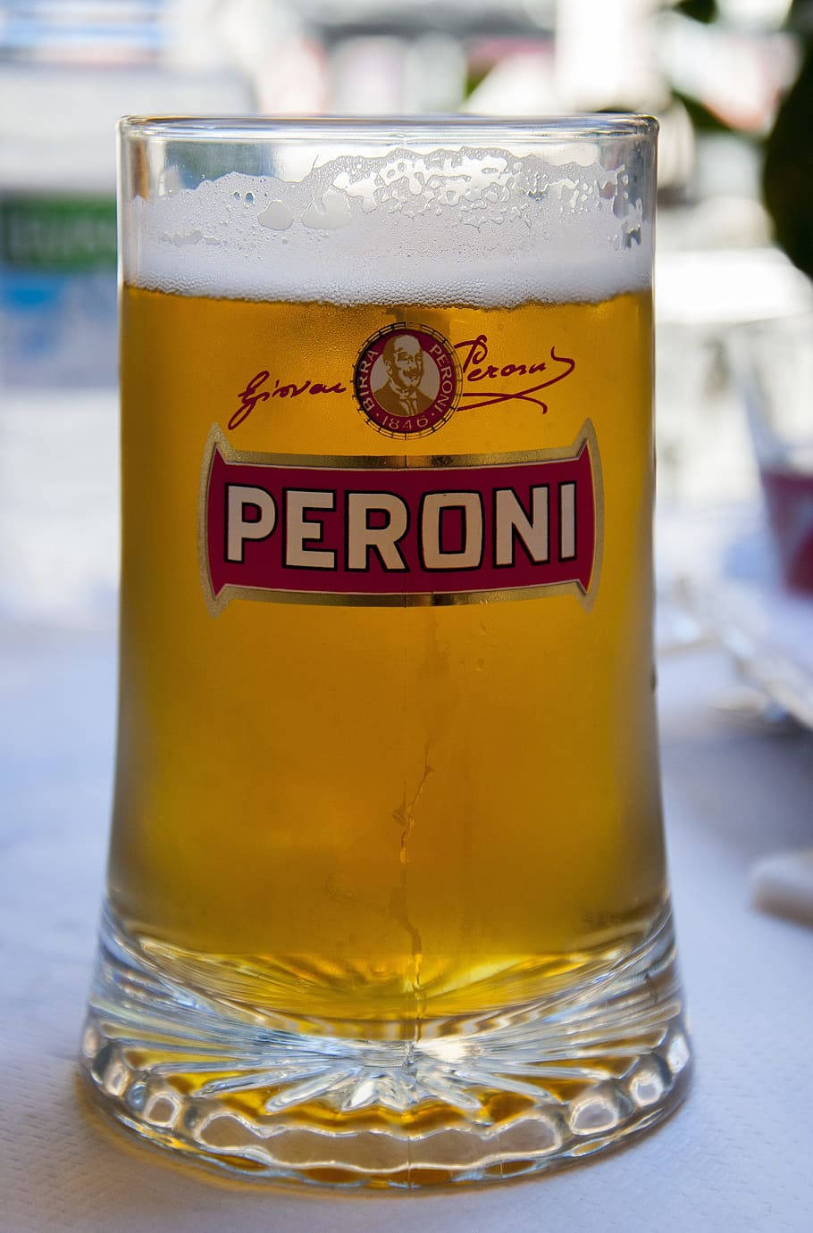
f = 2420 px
The estimated length of the red label banner is 5.5 cm.
The overall length of the beer mug @ [385, 656] works out to 15.0 cm.
The longest side of the white foam head is approximately 7.3 cm.
The object referred to as the faceted glass base is roughly 8.6 cm long.
The estimate for the length of the glass rim is 7.6 cm.
The depth at the glass rim is 33.6 cm.
A grasp on the beer mug @ [385, 656] requires a jaw opening of about 7.4 cm.
